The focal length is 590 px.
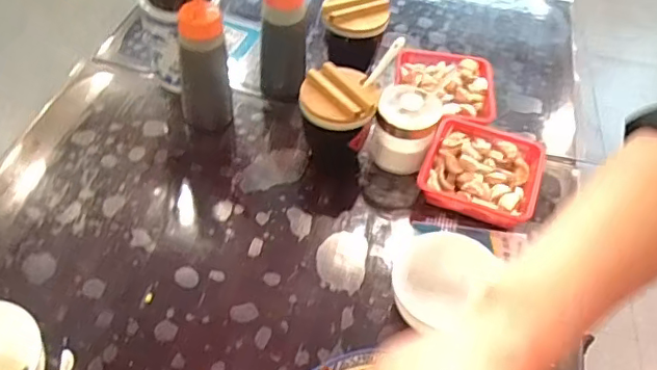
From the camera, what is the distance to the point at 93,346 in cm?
55.6

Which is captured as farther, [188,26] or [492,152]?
[492,152]

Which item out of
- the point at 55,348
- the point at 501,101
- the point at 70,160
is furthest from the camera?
the point at 501,101

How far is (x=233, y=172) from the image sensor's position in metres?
0.710

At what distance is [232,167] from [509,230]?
13.23 inches

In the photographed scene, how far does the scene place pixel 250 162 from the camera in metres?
0.715

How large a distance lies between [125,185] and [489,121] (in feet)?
1.497

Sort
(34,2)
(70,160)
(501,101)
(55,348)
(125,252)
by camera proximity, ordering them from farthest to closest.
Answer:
(34,2) → (501,101) → (70,160) → (125,252) → (55,348)

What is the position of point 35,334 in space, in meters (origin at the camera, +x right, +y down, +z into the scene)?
(-0.273, 0.139, 0.548)

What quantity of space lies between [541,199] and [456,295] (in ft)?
0.577

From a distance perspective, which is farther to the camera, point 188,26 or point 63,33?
point 63,33

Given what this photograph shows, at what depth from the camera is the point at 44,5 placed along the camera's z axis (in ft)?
7.319

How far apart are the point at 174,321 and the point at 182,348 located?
31mm

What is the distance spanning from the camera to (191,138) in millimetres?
736

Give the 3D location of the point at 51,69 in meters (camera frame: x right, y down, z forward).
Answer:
(-1.105, -0.462, 2.346)

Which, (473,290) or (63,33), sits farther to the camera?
(63,33)

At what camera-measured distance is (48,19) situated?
2259 millimetres

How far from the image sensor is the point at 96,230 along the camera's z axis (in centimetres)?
64.2

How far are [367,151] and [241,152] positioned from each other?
0.511 ft

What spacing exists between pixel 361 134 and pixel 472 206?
0.496ft

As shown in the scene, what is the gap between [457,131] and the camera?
0.727 m

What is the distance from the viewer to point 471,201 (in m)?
0.683

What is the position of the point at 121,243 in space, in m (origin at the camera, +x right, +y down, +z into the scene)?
(-0.224, 0.063, 0.635)
